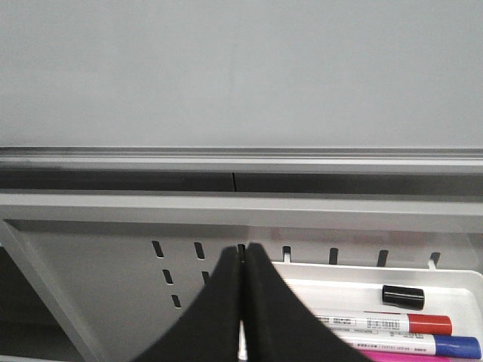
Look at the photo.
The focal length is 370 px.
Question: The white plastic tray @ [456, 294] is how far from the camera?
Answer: 313 mm

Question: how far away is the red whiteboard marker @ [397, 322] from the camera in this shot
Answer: 296 mm

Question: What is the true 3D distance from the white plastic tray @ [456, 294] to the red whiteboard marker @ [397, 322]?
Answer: 61 mm

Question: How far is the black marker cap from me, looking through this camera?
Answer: 313 mm

